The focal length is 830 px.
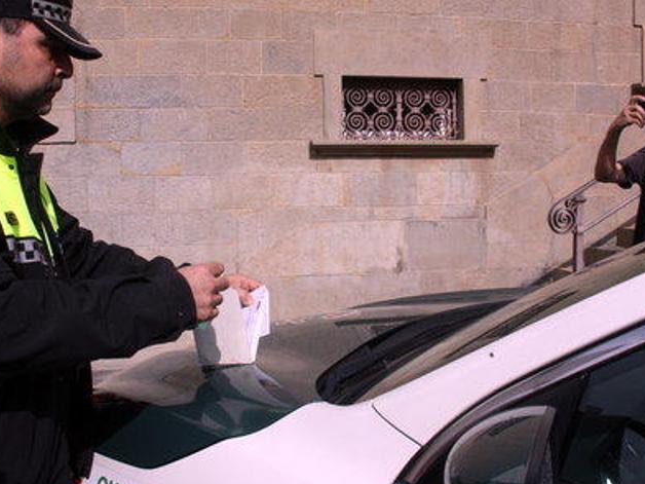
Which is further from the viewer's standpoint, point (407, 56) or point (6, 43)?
point (407, 56)

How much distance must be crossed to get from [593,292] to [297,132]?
508 cm

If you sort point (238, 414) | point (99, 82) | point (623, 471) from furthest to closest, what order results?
point (99, 82) > point (238, 414) > point (623, 471)

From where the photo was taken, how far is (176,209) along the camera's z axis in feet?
20.5

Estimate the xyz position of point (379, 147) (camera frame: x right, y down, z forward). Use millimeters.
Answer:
(450, -750, 6606)

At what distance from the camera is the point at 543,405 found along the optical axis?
138cm

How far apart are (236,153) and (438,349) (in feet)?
15.2

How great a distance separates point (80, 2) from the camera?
6057 millimetres

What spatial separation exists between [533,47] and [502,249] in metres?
1.69

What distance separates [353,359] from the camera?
7.38 feet

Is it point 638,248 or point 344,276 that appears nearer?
point 638,248

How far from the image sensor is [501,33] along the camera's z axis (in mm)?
6918

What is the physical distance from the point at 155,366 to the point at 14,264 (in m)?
0.95

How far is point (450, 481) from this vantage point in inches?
54.9

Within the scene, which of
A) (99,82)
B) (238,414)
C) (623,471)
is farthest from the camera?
(99,82)

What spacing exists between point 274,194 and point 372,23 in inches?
62.2

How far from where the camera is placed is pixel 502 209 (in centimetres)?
696

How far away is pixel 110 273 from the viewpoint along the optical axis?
7.09 feet

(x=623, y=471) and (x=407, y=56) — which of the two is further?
(x=407, y=56)

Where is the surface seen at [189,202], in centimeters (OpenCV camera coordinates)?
(-102, -30, 628)

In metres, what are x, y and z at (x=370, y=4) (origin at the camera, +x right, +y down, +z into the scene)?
(0.38, -1.89, 6.61)

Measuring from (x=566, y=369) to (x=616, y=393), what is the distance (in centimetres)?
12

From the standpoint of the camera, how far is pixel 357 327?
2693 mm
